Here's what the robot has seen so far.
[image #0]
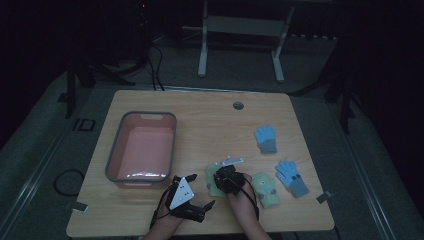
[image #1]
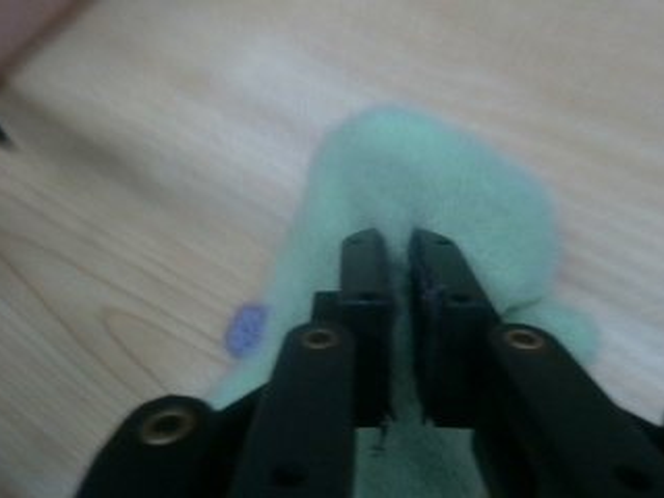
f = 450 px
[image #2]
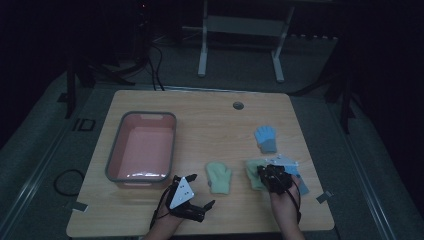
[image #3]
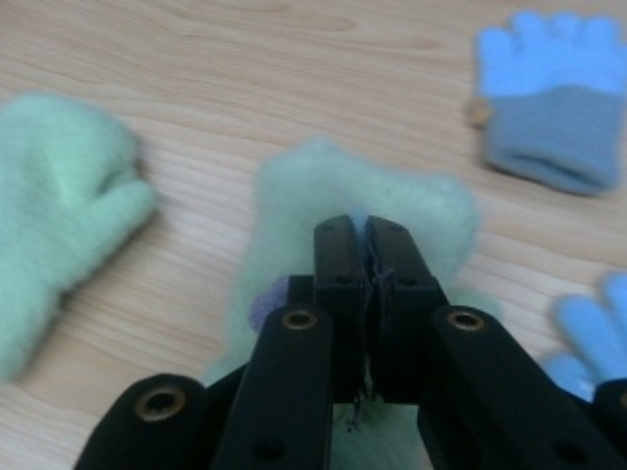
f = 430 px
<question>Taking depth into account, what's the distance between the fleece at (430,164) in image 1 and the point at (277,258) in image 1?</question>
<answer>4.8 cm</answer>
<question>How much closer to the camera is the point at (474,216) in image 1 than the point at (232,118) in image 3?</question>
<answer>10.3 cm</answer>
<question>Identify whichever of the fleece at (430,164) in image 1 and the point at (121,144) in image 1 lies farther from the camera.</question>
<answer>the point at (121,144) in image 1</answer>
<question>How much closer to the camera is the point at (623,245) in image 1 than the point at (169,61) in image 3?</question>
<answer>10.2 cm</answer>
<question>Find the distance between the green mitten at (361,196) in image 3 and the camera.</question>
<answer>11.0 cm</answer>
